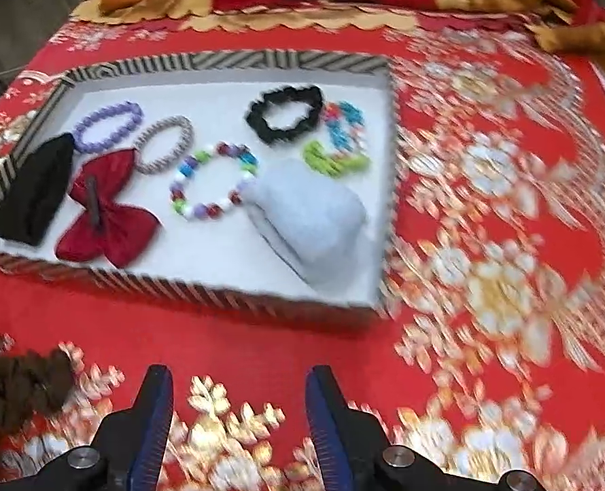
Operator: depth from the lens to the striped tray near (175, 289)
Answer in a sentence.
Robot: That's 240 mm.
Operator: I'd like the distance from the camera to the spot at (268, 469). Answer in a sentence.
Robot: It's 207 mm away.
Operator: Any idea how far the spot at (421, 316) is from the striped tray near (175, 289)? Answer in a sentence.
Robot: It's about 151 mm.
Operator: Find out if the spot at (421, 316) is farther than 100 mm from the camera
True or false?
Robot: True.
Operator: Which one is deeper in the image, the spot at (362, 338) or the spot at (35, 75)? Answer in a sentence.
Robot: The spot at (35, 75) lies farther out.
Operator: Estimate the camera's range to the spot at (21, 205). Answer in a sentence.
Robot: It's about 280 mm away.
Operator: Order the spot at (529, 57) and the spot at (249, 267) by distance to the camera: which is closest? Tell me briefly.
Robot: Going with the spot at (249, 267).
